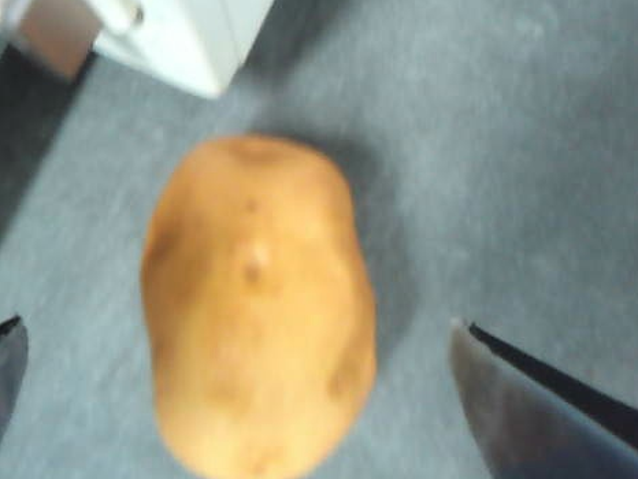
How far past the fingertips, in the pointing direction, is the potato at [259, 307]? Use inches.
0.5 inches

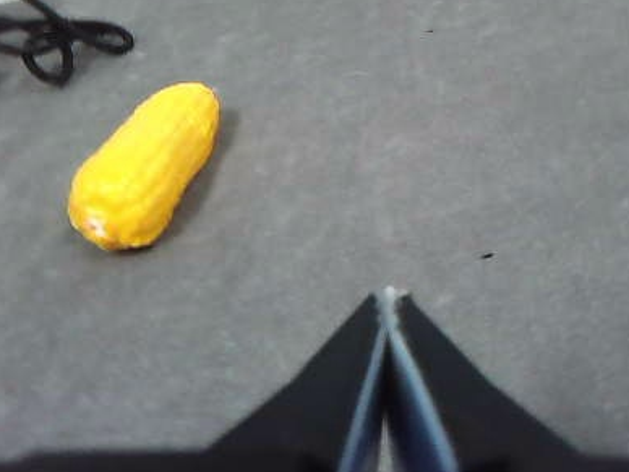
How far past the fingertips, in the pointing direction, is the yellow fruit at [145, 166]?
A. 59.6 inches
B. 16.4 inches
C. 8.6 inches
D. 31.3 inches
C

